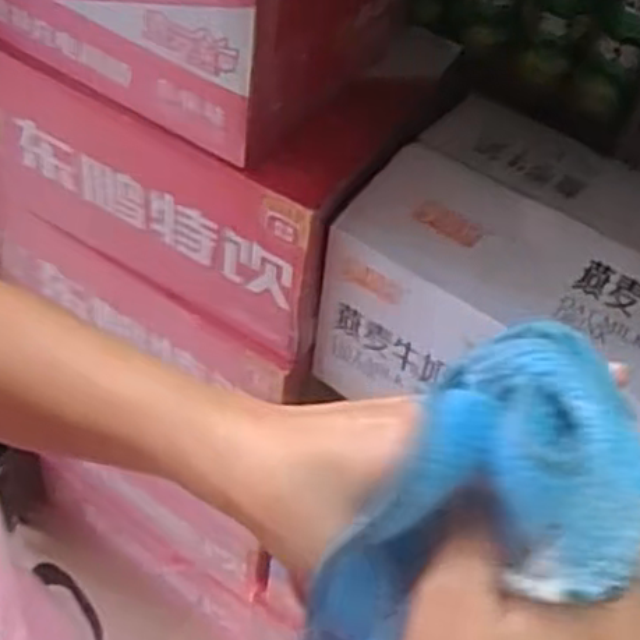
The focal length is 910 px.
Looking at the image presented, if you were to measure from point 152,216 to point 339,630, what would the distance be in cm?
53.7

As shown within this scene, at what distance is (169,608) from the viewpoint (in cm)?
143.5

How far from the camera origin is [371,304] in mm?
736

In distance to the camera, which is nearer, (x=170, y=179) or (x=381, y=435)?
(x=381, y=435)

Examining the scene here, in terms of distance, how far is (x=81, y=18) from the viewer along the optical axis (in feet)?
2.315

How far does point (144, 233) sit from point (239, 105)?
21.2 centimetres

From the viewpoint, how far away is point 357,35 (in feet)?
2.475

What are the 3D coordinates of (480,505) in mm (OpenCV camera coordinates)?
(48, 55, 287)

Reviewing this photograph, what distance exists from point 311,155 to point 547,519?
0.487m

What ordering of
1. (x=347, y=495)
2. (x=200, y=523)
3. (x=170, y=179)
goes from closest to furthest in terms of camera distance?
(x=347, y=495), (x=170, y=179), (x=200, y=523)

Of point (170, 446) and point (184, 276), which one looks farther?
point (184, 276)

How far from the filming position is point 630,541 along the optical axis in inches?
10.62

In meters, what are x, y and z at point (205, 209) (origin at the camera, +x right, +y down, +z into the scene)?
(-0.095, -0.092, 0.747)

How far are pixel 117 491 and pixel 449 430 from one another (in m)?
1.093

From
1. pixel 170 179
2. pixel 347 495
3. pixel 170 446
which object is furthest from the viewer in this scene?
pixel 170 179

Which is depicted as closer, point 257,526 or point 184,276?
point 257,526

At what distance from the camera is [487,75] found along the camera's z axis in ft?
2.747

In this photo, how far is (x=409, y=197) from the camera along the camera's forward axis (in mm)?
720

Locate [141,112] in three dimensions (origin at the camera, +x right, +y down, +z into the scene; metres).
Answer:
(-0.147, -0.170, 0.726)

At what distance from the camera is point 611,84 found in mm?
773

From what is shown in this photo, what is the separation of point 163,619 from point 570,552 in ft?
4.155

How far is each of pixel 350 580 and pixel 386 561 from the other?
14 mm

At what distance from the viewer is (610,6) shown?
736 millimetres
